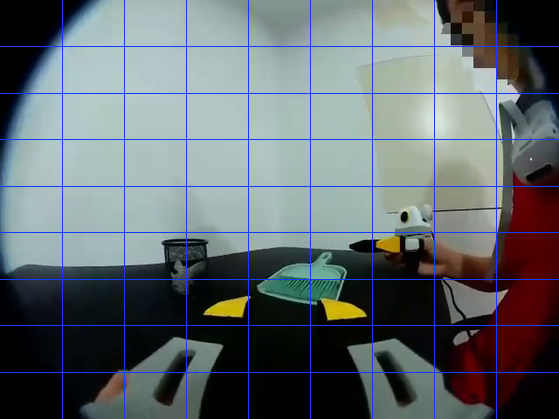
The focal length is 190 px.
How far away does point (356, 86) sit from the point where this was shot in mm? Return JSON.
{"value_mm": 677}
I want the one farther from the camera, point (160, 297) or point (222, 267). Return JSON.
{"value": "point (222, 267)"}
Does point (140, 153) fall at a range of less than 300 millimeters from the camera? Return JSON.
{"value": false}
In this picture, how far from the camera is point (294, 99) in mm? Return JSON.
{"value_mm": 916}
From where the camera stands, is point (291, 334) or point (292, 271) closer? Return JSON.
{"value": "point (291, 334)"}
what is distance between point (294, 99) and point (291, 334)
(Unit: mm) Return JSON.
{"value_mm": 1097}
